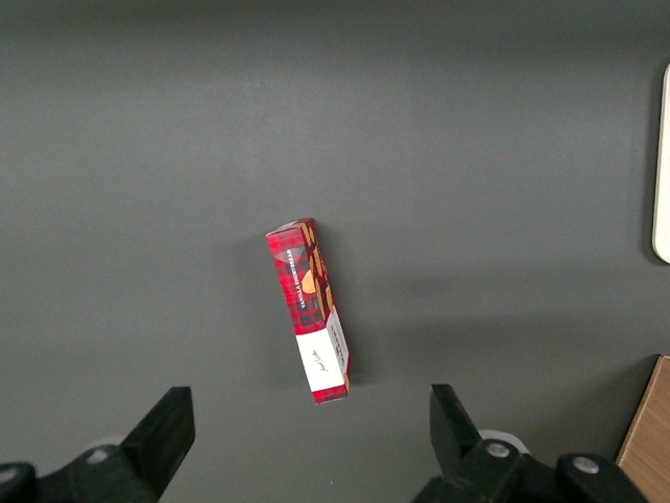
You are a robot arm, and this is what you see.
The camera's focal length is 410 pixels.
the red cookie box distance to camera	471 mm.
